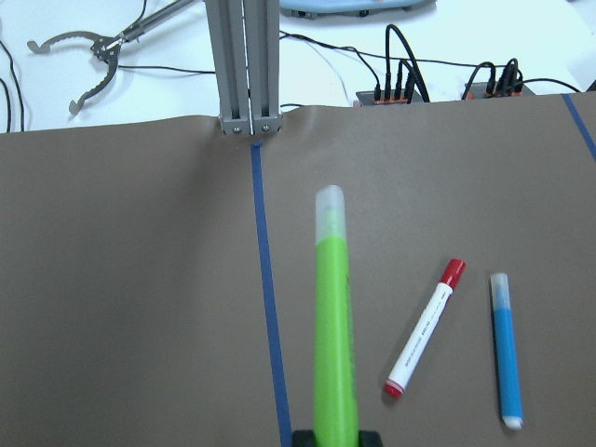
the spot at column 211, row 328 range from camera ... 391 mm
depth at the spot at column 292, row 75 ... 693 mm
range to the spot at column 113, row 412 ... 354 mm
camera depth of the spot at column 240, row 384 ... 369 mm
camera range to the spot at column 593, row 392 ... 376 mm
